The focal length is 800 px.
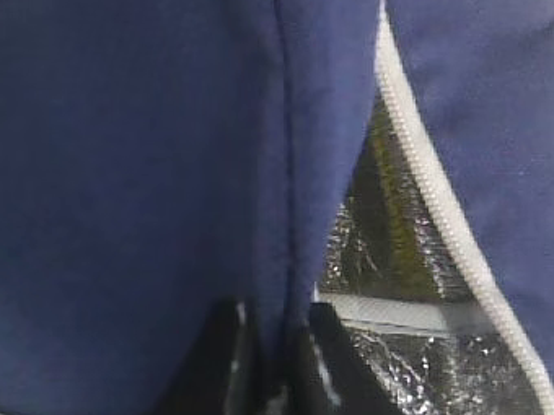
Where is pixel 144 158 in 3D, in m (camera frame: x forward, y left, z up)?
(0.121, 0.020, 0.007)

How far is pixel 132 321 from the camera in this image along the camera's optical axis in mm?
129

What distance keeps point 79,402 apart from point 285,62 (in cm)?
6.7

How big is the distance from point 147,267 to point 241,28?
1.60 inches

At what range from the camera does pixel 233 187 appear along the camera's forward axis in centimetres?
11.7

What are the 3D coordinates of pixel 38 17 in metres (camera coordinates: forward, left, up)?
(0.117, 0.036, 0.028)

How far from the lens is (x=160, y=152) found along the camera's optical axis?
4.74 inches

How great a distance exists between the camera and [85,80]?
119 millimetres

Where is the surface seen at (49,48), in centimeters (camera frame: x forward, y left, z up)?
(11.8, 3.4, 2.4)

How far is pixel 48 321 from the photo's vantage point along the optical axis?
0.13 m

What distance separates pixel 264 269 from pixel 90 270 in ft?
0.10

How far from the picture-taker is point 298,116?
4.37 inches

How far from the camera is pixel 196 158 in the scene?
0.391ft

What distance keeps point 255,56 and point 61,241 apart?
0.143 ft

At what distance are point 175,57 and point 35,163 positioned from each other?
0.03 meters

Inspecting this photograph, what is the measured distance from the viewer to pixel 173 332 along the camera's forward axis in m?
0.13

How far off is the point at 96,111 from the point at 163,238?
22 mm

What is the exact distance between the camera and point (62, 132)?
0.12m
